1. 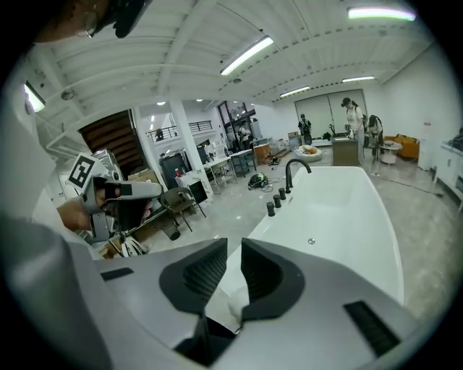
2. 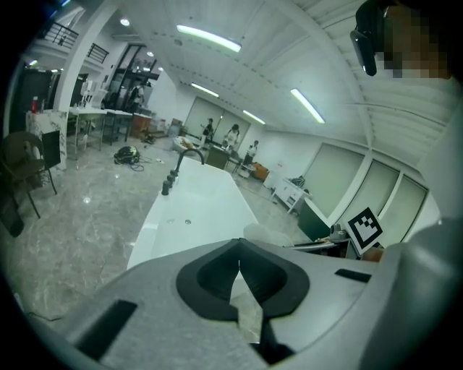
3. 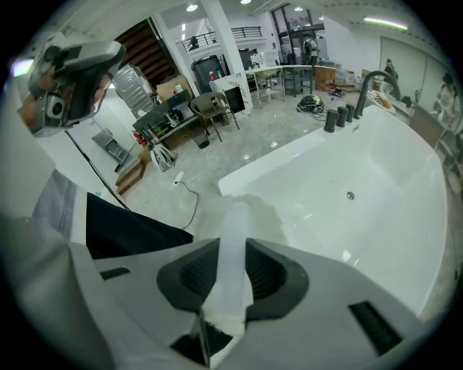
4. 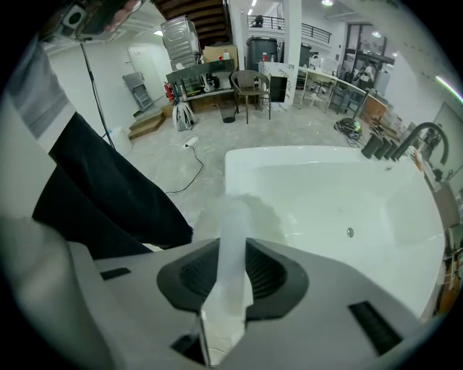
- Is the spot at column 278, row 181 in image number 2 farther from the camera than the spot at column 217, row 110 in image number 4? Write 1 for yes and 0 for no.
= 1
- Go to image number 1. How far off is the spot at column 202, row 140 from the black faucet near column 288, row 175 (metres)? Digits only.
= 8.39
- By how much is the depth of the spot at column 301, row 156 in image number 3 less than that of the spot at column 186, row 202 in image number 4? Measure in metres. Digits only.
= 0.55
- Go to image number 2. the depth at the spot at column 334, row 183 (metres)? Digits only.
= 2.58
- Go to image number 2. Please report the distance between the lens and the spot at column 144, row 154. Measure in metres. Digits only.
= 2.09
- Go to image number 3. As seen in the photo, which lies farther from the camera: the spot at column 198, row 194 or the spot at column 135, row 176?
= spot at column 135, row 176
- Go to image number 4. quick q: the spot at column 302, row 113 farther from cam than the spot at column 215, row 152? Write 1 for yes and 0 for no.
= 1
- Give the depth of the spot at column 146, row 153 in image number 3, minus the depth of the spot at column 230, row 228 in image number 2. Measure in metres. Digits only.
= 0.85
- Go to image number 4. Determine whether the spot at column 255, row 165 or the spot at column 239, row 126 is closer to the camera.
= spot at column 255, row 165
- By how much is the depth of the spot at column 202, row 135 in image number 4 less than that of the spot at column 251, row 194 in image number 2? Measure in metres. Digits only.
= 1.69
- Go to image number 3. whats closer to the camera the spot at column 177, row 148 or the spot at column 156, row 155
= spot at column 156, row 155
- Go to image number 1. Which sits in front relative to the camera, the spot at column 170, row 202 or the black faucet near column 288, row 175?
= black faucet near column 288, row 175
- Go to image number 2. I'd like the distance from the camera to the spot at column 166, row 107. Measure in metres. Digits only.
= 4.48
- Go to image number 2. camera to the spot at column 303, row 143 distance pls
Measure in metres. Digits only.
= 3.87
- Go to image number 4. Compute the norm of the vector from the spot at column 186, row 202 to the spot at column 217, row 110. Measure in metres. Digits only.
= 1.85
